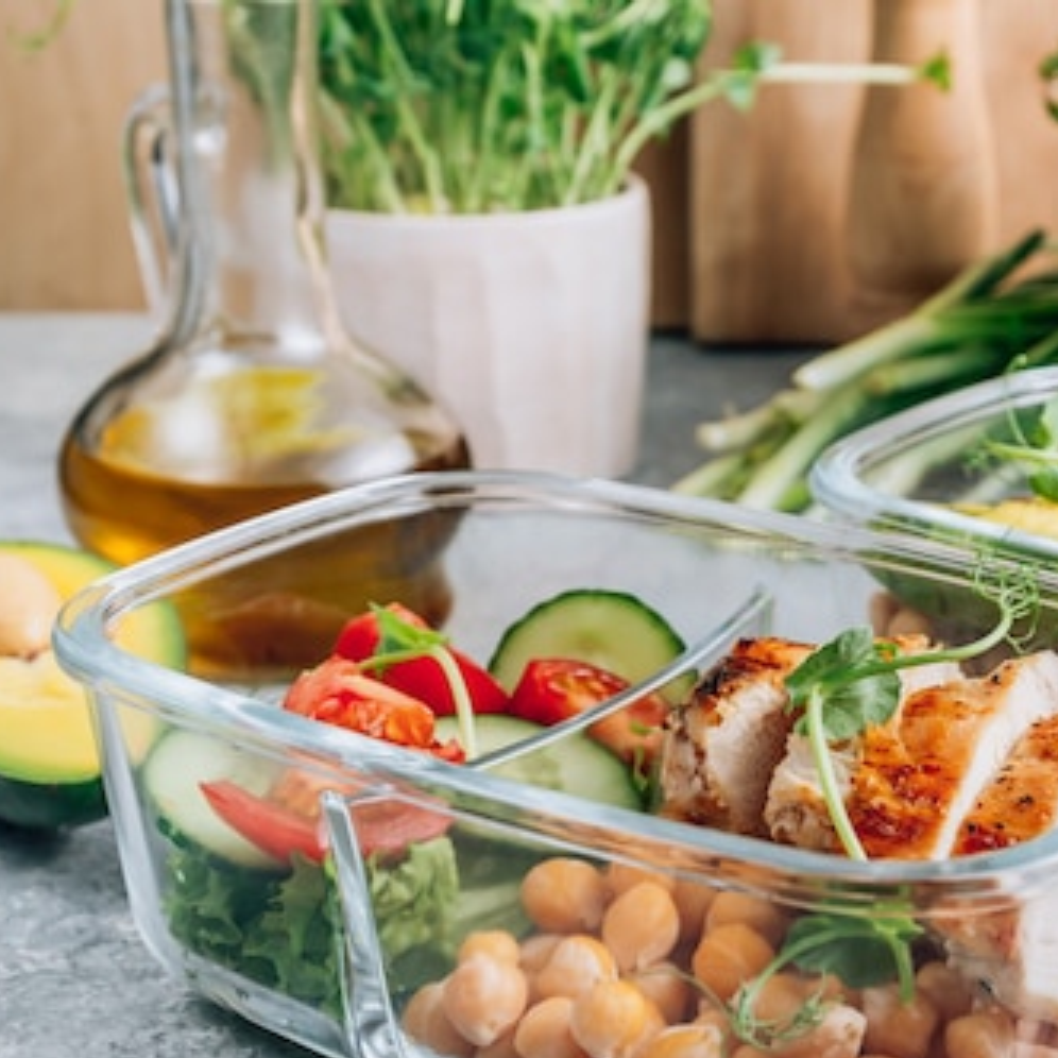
Q1. In this picture, how far from the camera is the pile of chickpeas at (744, 1030)?
A: 971 millimetres
B: 627 millimetres
A1. B

Q2. Tell me the distance between the camera and the white ceramic pot at (511, 323).
A: 972 millimetres
B: 2031 millimetres
A2. A

Q3. Is the glass meal prep container at (651, 903) or is the spot at pixel (199, 460) the farther one from the camera?
A: the spot at pixel (199, 460)
B: the glass meal prep container at (651, 903)
A3. A

Q4. I'd like to know how much farther the spot at pixel (737, 170) is than the spot at pixel (192, 368) from where the camera is.
A: 396 millimetres
B: 237 millimetres
A4. B

